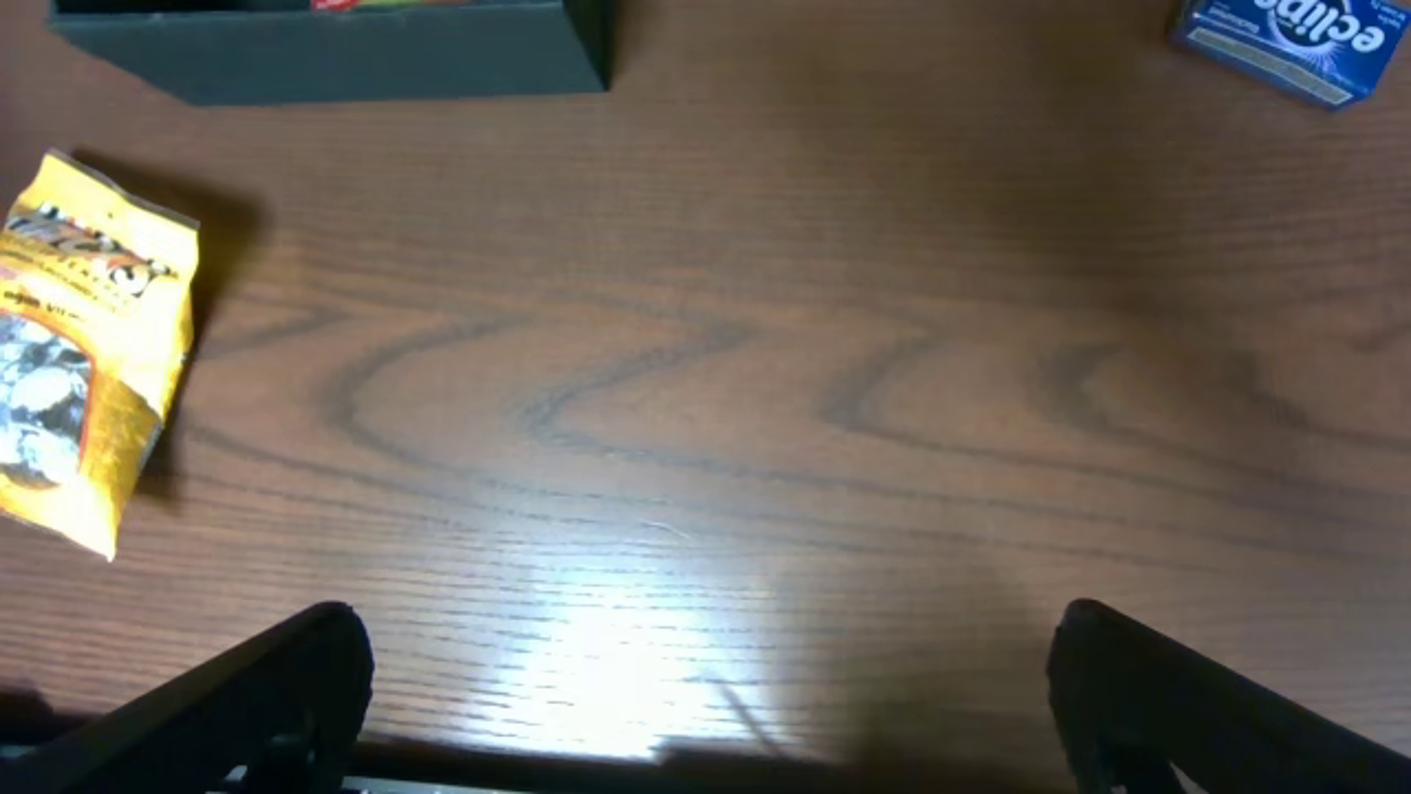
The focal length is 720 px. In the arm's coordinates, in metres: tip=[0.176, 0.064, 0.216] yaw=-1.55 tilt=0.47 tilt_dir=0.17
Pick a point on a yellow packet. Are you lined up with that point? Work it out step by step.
Yellow packet: pixel (95, 245)
Going straight down, the gripper lands at: (739, 491)
Gap right in the picture: about -0.282 m
Gap up in the picture: about 0.105 m
Picture right, in the arm's axes = (cos(yaw), sin(yaw)) = (cos(-1.55), sin(-1.55)) = (0.021, -1.000)
Picture up, in the arm's axes = (-sin(yaw), cos(yaw)) = (1.000, 0.021)
Move = gap right * picture right + gap up * picture up = -0.282 * (0.021, -1.000) + 0.105 * (1.000, 0.021) = (0.099, 0.284) m
Goal = tip + move = (0.176, 0.064) + (0.099, 0.284) = (0.275, 0.348) m
Length of the move = sqrt(0.099^2 + 0.284^2) = 0.301 m
Lined up (within 0.02 m)? 0.301 >= 0.02, so no
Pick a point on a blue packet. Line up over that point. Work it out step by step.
Blue packet: pixel (1315, 45)
Going straight down, the gripper lands at: (739, 491)
Gap right in the picture: about 0.229 m
Gap up in the picture: about 0.183 m
Picture right, in the arm's axes = (cos(yaw), sin(yaw)) = (cos(-1.55), sin(-1.55)) = (0.021, -1.000)
Picture up, in the arm's axes = (-sin(yaw), cos(yaw)) = (1.000, 0.021)
Move = gap right * picture right + gap up * picture up = 0.229 * (0.021, -1.000) + 0.183 * (1.000, 0.021) = (0.188, -0.225) m
Goal = tip + move = (0.176, 0.064) + (0.188, -0.225) = (0.364, -0.161) m
Length of the move = sqrt(0.188^2 + (-0.225)^2) = 0.293 m
Lined up already (within 0.02 m)? 0.293 >= 0.02, so no
